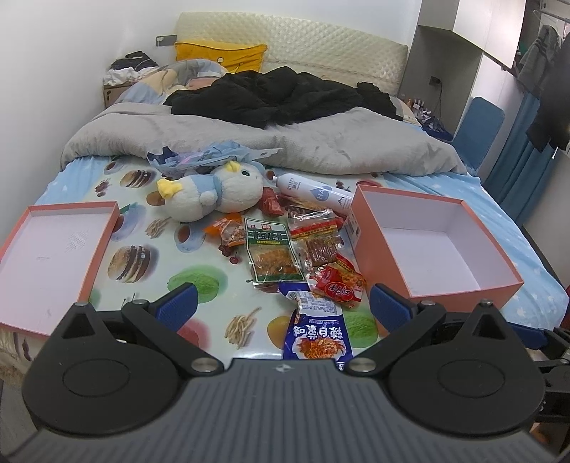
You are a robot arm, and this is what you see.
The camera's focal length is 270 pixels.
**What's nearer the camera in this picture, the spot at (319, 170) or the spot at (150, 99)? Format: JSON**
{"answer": "spot at (319, 170)"}

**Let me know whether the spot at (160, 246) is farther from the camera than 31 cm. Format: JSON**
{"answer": true}

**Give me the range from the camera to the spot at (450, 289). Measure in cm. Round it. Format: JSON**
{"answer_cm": 52}

